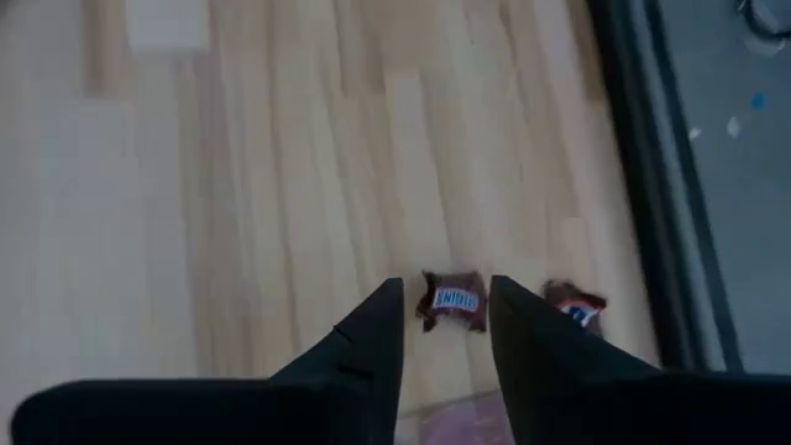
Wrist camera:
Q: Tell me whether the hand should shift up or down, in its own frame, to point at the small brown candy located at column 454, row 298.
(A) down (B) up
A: A
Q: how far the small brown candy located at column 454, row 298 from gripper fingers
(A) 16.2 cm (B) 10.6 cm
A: B
